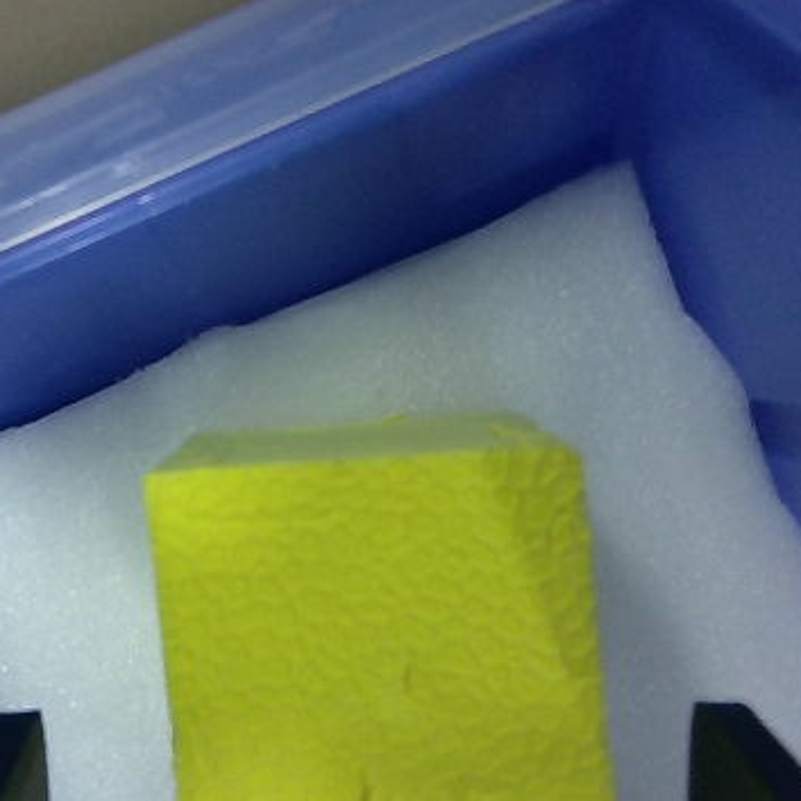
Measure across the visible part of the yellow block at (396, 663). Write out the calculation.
Real size ~ 5.8 cm
Endpoints: (168, 684), (600, 646)
Apparent size = sqrt((600 - 168)**2 + (684 - 646)**2) = 434 px
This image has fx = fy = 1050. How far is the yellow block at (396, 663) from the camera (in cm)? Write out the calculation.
Distance = focal length * real size / apparent size = 1050 * 5.8 / 434 = 14.0 cm
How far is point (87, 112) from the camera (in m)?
0.18
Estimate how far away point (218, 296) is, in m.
0.20
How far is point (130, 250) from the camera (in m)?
0.17
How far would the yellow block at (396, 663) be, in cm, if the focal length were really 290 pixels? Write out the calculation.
Distance = focal length * real size / apparent size = 290 * 5.8 / 434 = 3.9 cm
